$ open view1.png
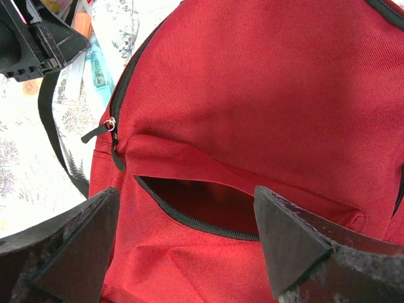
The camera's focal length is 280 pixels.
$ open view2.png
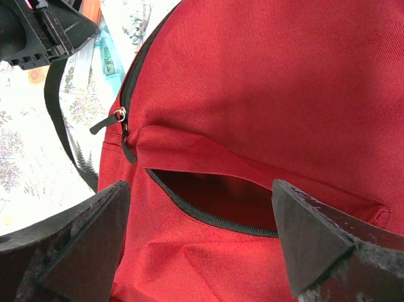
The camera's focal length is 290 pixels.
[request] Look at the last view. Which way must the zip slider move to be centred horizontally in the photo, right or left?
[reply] right
